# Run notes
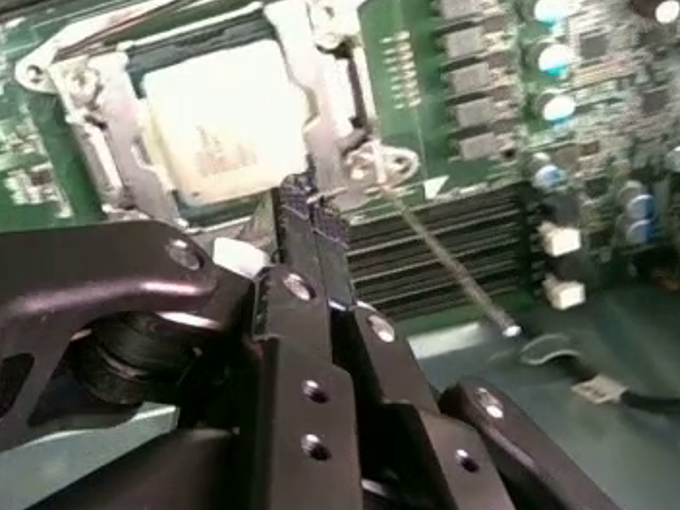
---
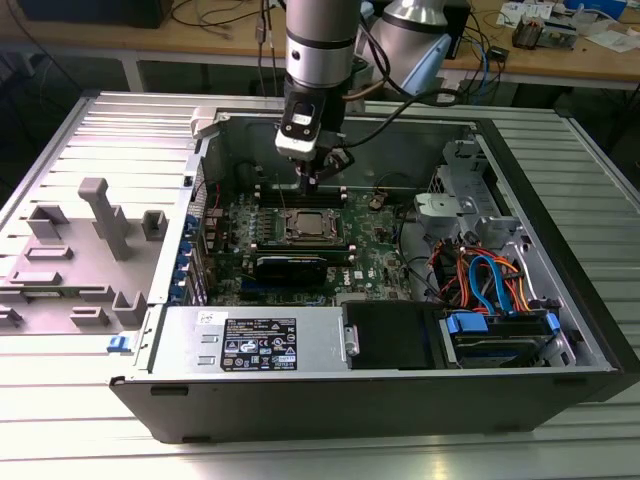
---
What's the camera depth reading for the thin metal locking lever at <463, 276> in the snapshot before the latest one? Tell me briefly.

I'd say 25.2 cm.

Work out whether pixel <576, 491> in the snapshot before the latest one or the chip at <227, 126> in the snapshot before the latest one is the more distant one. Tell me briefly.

The chip at <227, 126> in the snapshot before the latest one is farther.

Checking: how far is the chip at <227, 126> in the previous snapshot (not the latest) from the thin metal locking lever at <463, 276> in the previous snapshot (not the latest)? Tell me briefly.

Roughly 9.1 cm in a straight line.

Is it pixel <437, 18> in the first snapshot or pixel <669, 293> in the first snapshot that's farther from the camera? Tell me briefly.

Pixel <669, 293> in the first snapshot.

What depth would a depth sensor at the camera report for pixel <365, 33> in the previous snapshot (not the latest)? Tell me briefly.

It's 21.4 cm away.

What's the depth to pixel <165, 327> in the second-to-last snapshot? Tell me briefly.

Around 10.7 cm.

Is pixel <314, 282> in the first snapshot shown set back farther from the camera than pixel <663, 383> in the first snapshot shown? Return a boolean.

false

